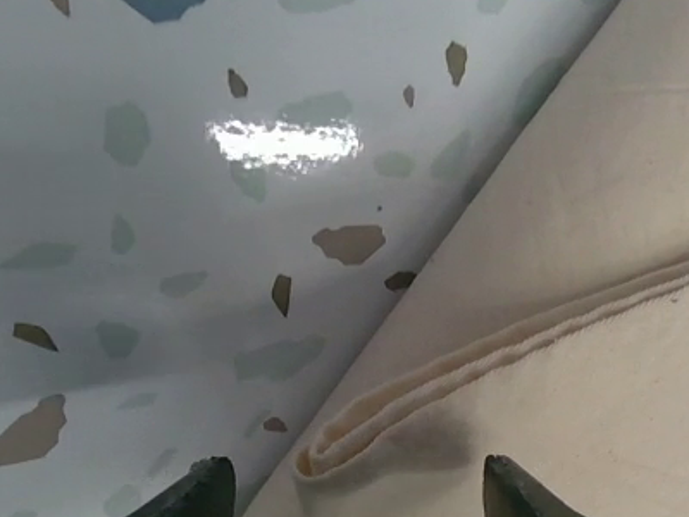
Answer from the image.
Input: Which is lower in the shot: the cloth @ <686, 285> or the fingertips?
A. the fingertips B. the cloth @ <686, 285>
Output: A. the fingertips
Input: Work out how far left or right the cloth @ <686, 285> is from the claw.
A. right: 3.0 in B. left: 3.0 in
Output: A. right: 3.0 in
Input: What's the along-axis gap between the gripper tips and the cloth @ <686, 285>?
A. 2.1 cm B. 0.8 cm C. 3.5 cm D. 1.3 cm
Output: C. 3.5 cm
